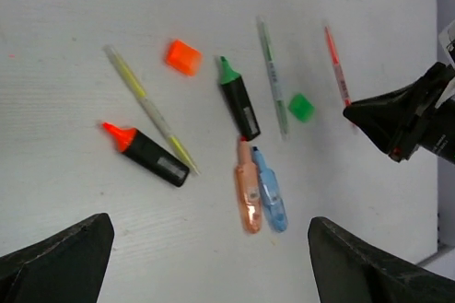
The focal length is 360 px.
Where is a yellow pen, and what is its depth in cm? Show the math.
Pixel: (116, 60)
Edges: (107, 46), (196, 173)
Size in the image = sqrt((196 - 107)^2 + (173 - 46)^2) = 155 px
Real size: about 15.1 cm
Depth = focal length * real size / size in the image = 360 * 15.1 / 155 = 35.1 cm
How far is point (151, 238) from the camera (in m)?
0.369
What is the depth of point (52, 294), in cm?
10.2
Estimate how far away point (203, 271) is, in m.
0.409
